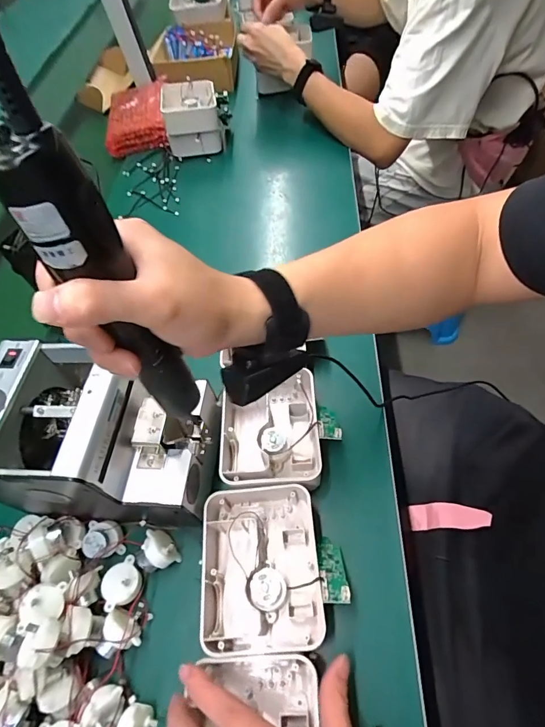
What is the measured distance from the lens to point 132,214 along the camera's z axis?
27.78 inches

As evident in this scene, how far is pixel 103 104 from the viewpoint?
91.4 cm

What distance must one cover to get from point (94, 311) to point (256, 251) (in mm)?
442

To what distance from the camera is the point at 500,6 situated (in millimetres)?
581

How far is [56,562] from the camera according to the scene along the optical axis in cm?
36.3

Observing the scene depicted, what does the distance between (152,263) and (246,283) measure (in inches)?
2.49

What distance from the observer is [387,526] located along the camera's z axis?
408mm

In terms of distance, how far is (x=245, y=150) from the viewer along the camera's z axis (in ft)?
2.649

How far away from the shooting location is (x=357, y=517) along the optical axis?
0.416 meters

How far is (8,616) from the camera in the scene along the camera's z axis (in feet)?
1.105

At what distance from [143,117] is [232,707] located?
92.2cm

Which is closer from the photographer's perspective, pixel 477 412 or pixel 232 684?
pixel 232 684

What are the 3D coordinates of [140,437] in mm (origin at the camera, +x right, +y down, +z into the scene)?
(-114, 64, 346)

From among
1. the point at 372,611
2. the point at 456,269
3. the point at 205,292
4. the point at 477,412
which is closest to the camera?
the point at 205,292

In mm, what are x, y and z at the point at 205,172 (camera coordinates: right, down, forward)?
(-124, -352, 747)

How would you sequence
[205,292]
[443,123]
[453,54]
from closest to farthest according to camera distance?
[205,292] < [453,54] < [443,123]

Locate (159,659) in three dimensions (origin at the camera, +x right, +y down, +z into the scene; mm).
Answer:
(-97, 256, 341)

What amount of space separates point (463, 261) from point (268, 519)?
0.952ft

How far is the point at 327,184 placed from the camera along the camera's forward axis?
712mm

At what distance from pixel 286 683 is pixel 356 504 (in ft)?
0.557

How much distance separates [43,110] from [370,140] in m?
1.374

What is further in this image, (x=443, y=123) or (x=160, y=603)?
(x=443, y=123)

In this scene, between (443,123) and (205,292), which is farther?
(443,123)
